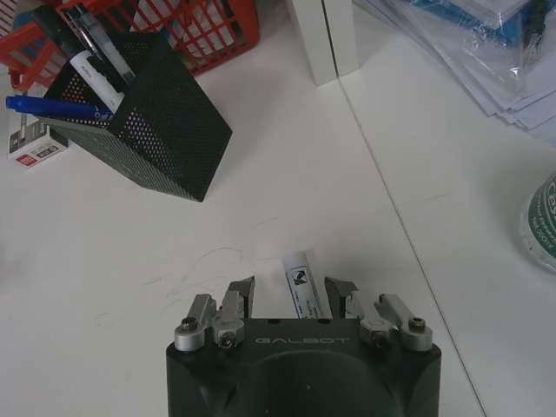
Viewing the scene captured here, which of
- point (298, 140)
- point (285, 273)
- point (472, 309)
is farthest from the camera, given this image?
point (298, 140)

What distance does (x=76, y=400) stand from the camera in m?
0.256

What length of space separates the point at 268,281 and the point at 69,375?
17.7 cm

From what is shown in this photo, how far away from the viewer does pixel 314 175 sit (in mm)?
263

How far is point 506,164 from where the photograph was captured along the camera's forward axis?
0.223 m

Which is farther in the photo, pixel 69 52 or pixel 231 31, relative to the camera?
pixel 231 31

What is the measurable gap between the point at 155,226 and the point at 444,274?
225mm

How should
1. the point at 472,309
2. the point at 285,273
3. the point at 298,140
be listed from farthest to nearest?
1. the point at 298,140
2. the point at 285,273
3. the point at 472,309

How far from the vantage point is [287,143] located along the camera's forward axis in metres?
0.281

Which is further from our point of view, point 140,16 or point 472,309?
point 140,16

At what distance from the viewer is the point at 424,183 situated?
0.235 m

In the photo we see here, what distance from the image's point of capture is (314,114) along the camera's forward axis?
283mm

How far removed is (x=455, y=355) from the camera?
19.5cm

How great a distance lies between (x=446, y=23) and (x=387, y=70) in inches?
2.00

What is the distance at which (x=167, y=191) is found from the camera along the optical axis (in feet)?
0.961

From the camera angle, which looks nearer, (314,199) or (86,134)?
(86,134)

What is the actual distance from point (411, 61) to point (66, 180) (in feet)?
1.128

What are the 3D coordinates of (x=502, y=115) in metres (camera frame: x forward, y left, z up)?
(0.232, -0.157, 0.066)

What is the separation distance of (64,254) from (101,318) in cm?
8.0

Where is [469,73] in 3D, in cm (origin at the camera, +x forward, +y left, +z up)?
(24.5, -14.2, 10.1)

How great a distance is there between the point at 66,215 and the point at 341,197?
0.868 feet

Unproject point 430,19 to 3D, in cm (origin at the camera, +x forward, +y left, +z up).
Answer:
(26.0, -12.0, 14.8)

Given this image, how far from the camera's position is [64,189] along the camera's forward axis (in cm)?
34.3
